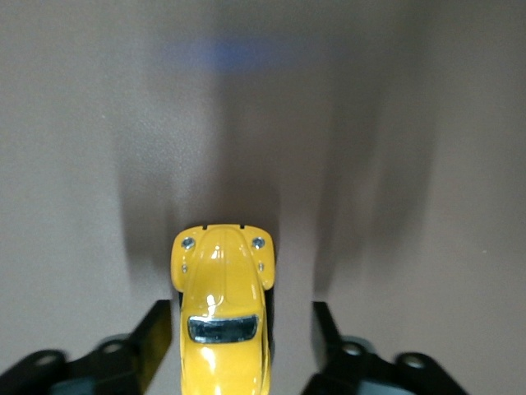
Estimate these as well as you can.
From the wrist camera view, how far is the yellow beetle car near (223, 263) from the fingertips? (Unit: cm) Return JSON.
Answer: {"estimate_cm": 4.0}
